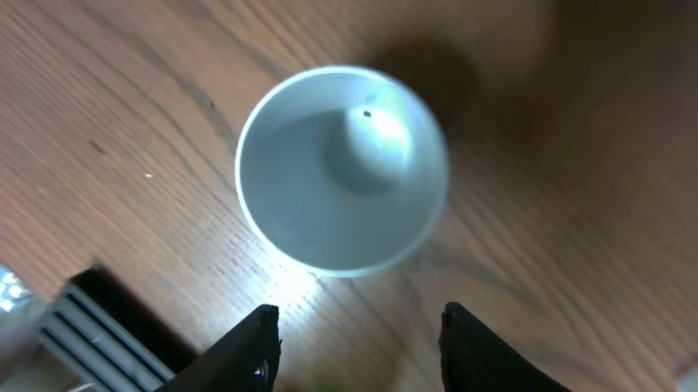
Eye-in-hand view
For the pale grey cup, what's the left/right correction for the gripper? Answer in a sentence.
The left/right gap between the gripper fingers and the pale grey cup measures 0.5 centimetres left.
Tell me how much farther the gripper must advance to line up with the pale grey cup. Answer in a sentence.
Moving straight along its axis, the tool tip reaches the level of the pale grey cup after 12.8 centimetres.
